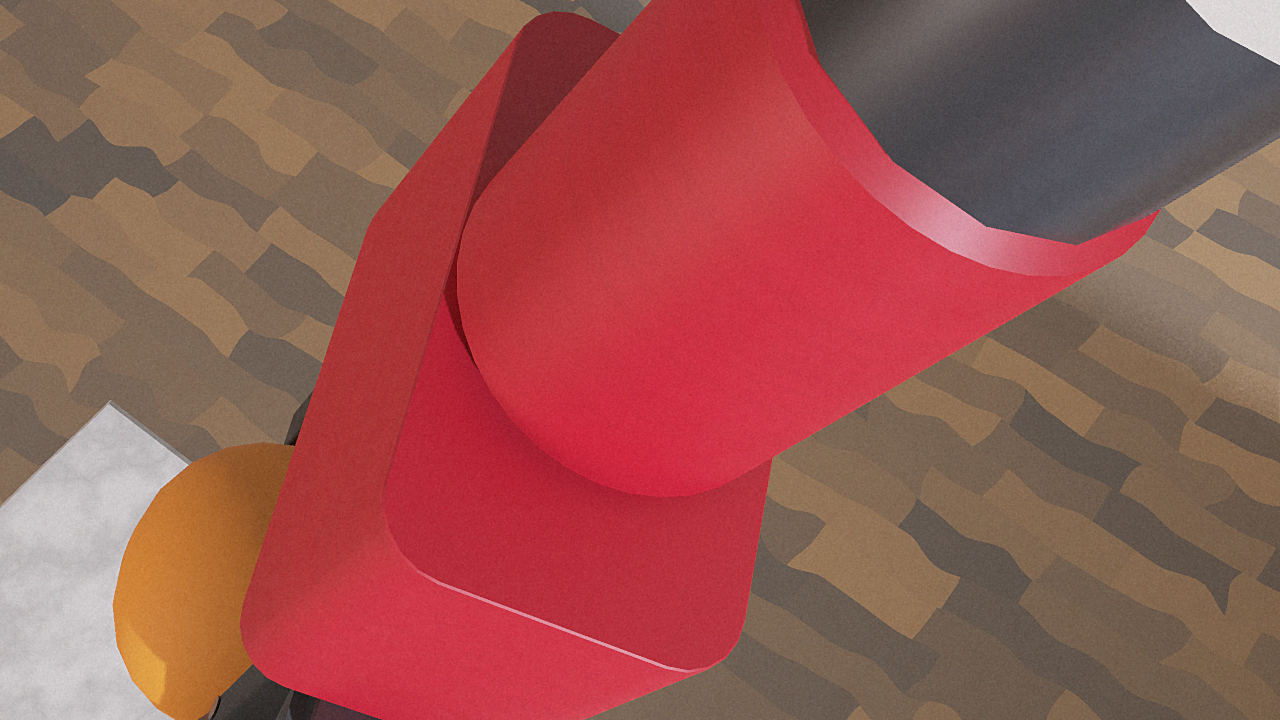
Which of point (639, 193) and point (849, 128) is at the front, depth-wise? Answer: point (849, 128)
From the camera, how far is point (644, 419)? In cm, please. Answer: 18.9 centimeters
How far do you reckon point (462, 232) is from point (639, 193)? In cm, please. Answer: 5.1 centimeters
is point (982, 374) nearer to camera compared to point (462, 232)
Write 1 for yes and 0 for no. Answer: 0
Depth to point (879, 122), please. In cm, please. Answer: 14.4 centimeters
distance from camera to point (418, 144)? In cm, please. Answer: 175.2 centimeters
